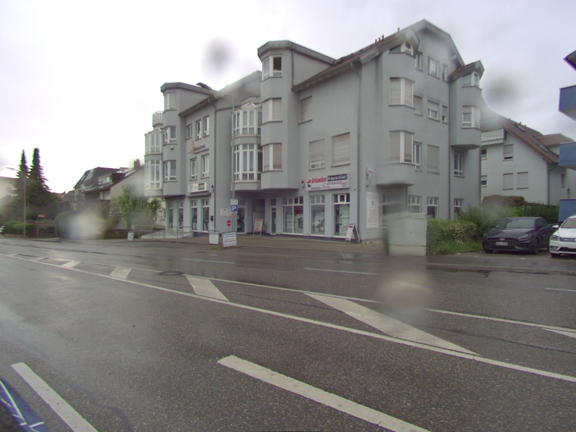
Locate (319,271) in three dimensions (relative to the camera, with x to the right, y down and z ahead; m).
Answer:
(0.91, 1.56, 10.34)

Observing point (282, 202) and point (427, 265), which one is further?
point (282, 202)

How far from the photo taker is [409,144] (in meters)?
19.3

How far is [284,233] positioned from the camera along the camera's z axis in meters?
24.8

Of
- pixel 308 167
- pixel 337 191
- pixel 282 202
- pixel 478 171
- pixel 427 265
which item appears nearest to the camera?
pixel 427 265

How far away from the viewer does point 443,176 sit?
23755 mm

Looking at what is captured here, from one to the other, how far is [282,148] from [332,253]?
371 inches

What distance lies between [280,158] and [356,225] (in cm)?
675

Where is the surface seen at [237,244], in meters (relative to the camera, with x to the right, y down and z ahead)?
(-2.70, 1.47, 19.15)

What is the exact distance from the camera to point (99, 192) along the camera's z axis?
55075mm

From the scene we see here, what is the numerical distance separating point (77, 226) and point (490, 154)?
4195 centimetres

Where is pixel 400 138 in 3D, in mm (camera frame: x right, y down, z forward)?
(6047, -4060, 19144)

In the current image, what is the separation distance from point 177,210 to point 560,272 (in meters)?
27.2

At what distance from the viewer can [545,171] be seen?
32205 mm

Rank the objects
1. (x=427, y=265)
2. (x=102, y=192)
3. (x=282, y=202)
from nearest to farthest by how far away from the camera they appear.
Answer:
(x=427, y=265)
(x=282, y=202)
(x=102, y=192)

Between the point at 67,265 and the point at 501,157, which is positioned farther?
the point at 501,157

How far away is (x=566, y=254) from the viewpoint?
11.5 m

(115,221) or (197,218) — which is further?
(115,221)

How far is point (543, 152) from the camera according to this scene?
1295 inches

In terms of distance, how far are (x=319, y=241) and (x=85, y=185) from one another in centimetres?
6573

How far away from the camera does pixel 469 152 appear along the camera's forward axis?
1022 inches

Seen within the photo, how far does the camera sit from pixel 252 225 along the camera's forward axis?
27.1m

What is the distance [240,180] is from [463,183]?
51.4 feet
